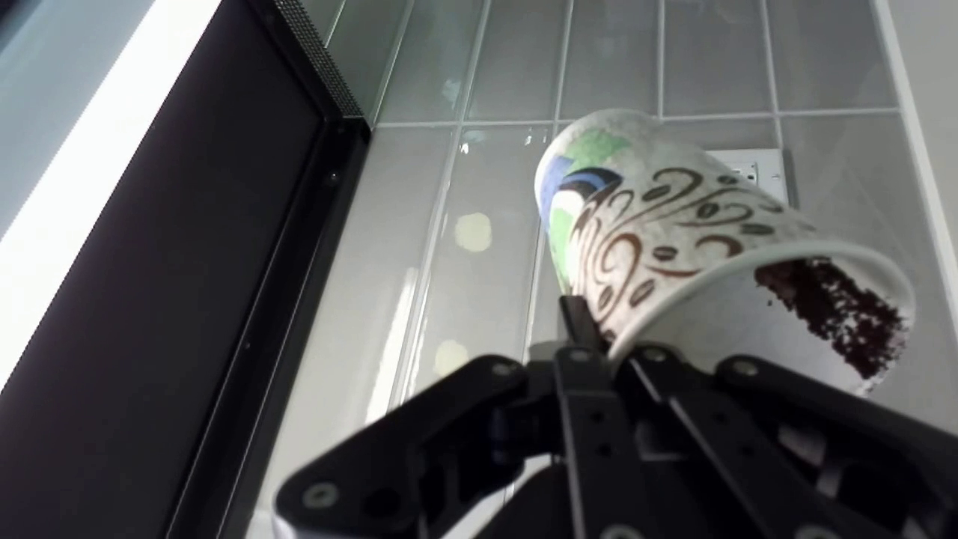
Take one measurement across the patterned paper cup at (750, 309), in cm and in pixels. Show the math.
Actual size: about 12.2 cm
Edge pixels: (535, 182), (876, 383)
Size in the image = sqrt((876 - 535)^2 + (383 - 182)^2) = 396 px
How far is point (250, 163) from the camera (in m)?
0.472
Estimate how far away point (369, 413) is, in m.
0.474
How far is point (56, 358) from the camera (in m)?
0.310
